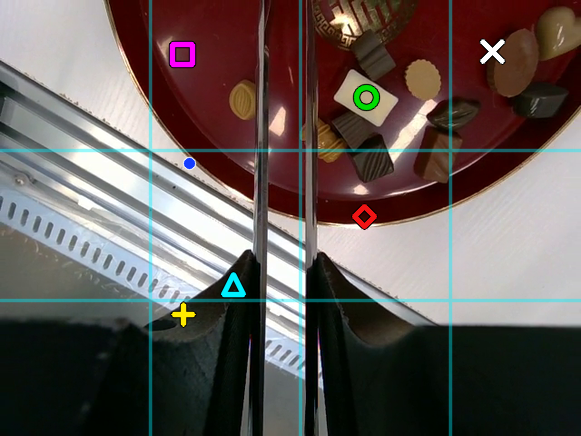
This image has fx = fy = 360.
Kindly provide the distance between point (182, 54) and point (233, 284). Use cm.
19.2cm
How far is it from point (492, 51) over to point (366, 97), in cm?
8.3cm
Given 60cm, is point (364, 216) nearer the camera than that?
yes
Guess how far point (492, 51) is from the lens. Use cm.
21.9cm
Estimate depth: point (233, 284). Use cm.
10.5cm
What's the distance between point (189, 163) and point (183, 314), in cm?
20.9cm
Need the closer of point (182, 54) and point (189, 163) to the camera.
point (182, 54)
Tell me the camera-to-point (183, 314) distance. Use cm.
8.3cm
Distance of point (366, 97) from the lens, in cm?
22.4cm
